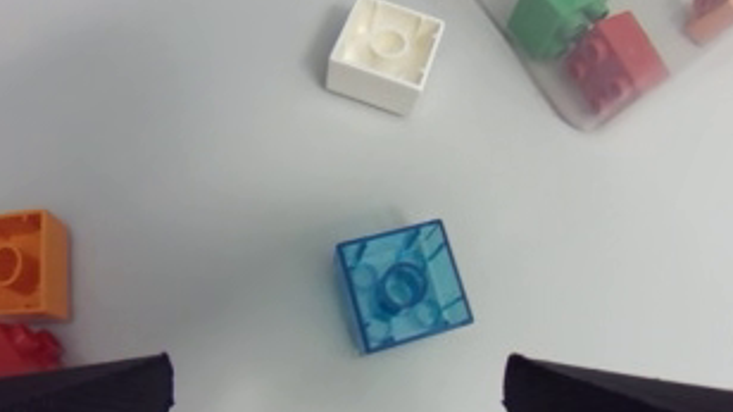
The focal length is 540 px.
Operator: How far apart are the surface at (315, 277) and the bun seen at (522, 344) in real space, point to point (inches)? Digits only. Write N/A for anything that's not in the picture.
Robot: N/A
